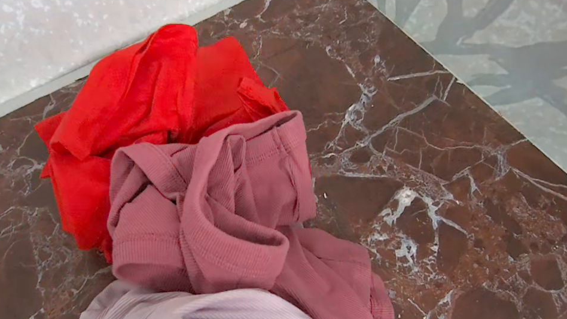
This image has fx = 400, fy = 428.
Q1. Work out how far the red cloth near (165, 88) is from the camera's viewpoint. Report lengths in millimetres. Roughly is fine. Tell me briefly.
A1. Close to 343 millimetres.

